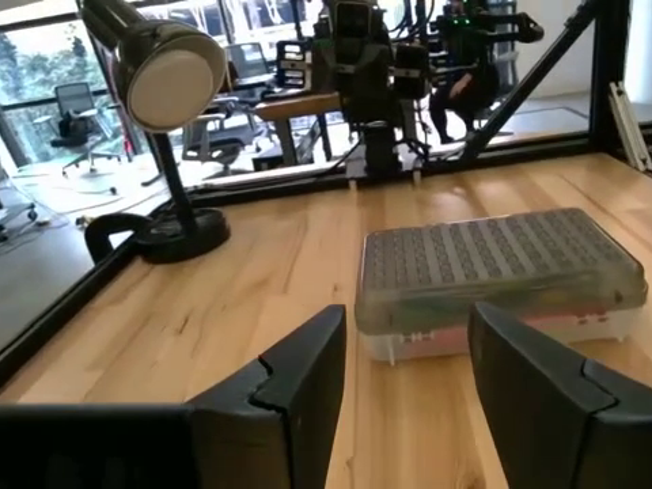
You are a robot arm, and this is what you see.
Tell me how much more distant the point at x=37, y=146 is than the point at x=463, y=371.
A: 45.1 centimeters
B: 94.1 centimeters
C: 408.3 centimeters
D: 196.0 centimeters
C

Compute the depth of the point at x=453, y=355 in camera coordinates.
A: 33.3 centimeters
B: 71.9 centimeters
A

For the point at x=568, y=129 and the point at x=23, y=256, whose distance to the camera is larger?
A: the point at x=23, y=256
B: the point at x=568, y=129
A

